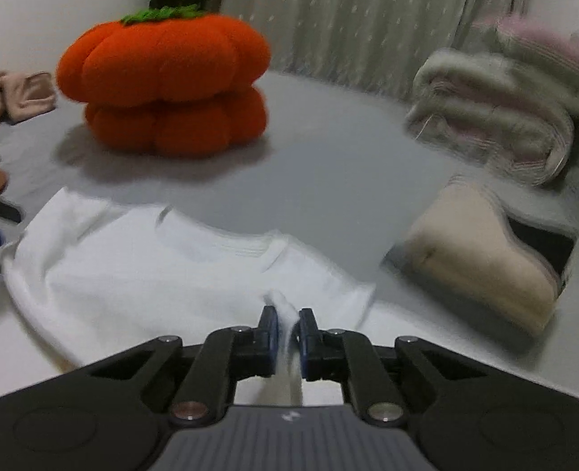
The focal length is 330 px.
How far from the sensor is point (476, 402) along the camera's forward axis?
54 mm

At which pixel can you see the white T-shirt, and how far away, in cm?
(142, 268), 28.0 cm

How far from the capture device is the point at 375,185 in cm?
51.8

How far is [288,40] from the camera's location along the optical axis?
6.256ft

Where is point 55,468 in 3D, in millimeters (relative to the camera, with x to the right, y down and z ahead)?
(-37, 37, 33)

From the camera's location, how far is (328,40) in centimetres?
185.8

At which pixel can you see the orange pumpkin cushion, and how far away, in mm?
(164, 83), 378 mm

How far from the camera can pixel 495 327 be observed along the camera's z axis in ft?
0.901

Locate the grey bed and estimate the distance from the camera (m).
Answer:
(330, 169), 0.533 m

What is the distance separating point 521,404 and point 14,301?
0.326 m

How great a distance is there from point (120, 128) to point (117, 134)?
0.042 ft

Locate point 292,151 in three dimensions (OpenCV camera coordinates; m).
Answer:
(0.005, -0.145, 0.570)

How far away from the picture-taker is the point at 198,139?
44.4 cm

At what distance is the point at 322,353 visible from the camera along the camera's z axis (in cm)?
9.3

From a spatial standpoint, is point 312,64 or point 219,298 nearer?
point 219,298

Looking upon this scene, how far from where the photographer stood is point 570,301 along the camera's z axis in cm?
33.7

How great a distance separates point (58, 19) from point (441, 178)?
189.8 cm

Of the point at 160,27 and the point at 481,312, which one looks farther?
the point at 160,27

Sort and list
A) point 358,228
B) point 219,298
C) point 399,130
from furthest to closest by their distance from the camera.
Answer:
point 399,130
point 358,228
point 219,298

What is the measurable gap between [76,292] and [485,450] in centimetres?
26.5
